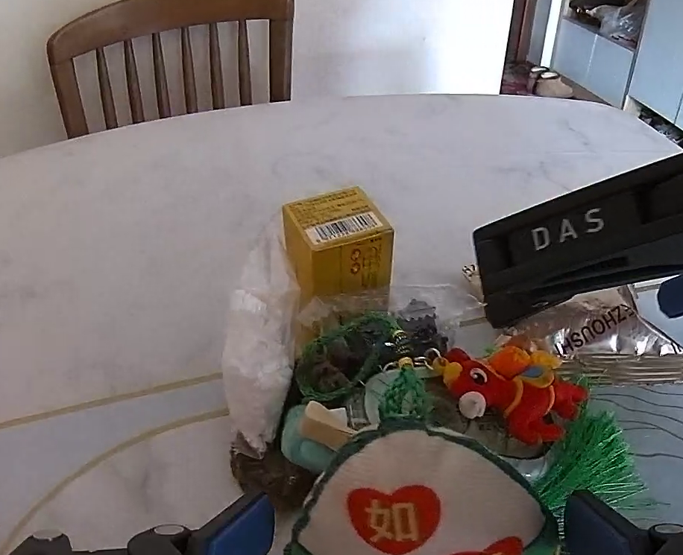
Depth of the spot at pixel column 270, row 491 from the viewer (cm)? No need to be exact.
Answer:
Roughly 18cm from the viewpoint.
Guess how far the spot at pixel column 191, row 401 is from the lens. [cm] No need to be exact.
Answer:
22cm from the camera.
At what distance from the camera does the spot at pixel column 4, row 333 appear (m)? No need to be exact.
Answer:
Its depth is about 0.26m.
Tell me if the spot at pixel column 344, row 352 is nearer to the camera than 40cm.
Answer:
Yes
